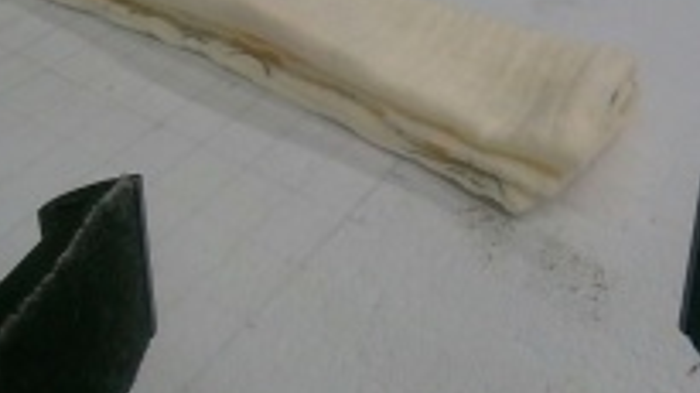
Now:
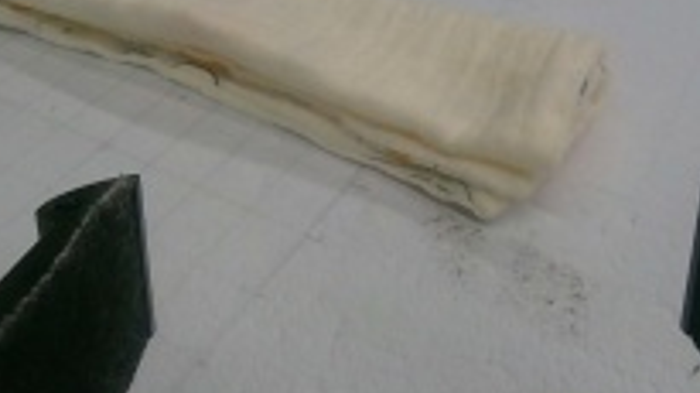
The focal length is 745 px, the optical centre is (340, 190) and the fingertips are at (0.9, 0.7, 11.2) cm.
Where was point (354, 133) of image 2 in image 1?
[395, 126]
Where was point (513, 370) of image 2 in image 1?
[538, 347]
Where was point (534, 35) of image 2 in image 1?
[569, 47]
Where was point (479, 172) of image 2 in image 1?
[511, 168]
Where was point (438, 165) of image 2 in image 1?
[472, 160]
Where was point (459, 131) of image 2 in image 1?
[494, 128]
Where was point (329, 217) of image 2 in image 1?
[369, 201]
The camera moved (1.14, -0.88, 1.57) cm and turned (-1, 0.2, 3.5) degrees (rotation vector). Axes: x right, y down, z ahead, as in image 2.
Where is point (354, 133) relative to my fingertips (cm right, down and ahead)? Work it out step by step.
In image 1: (395, 126)
Lens distortion: small
Without the rotation = (395, 126) rotated by (1, -0.2, -3.5) degrees = (388, 110)
Parallax in x = 388 - 354 = 34 px
Pixels from centre = 388 - 340 = 48 px
Depth = (focal length × move right - pixels from centre × move ahead) / parallax = (745 × 1.14 - 48 × 1.57) / 34 = (849.3 - 75.36) / 34 = 773.94 / 34 = 22.8 cm
Right of the camera = (x - centre x) × depth / focal length = (354 - 340) × 22.8 / 745 = 0.4 cm
Down from the camera = (y - centre y) × depth / focal length = (133 - 190) × 22.8 / 745 = -1.7 cm
Offset = (right, down, depth) - fingertips = (0.4, -1.7, 22.8) - (0.9, 0.7, 11.2) = (-0.5, -2.4, 11.6) cm
Would closing now pinch that exact spot? no
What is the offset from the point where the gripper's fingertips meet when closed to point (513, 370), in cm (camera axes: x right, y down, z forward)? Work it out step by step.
In image 1: (538, 347)
Lens distortion: small
Without the rotation = (538, 347) rotated by (1, -0.2, -3.5) degrees = (543, 321)
Parallax in y = 321 - 370 = -49 px
Pixels from centre = 321 - 190 = 131 px
Depth = (focal length × move down - pixels from centre × move ahead) / parallax = (745 × (-0.88) - 131 × 1.57) / (-49) = (-655.6 - 205.67) / (-49) = -861.27 / (-49) = 17.6 cm
Right of the camera = (x - centre x) × depth / focal length = (513 - 340) × 17.6 / 745 = 4.1 cm
Down from the camera = (y - centre y) × depth / focal length = (370 - 190) × 17.6 / 745 = 4.3 cm
Offset = (right, down, depth) - fingertips = (4.1, 4.3, 17.6) - (0.9, 0.7, 11.2) = (3.2, 3.6, 6.4) cm
Would closing now pinch that exact spot? no
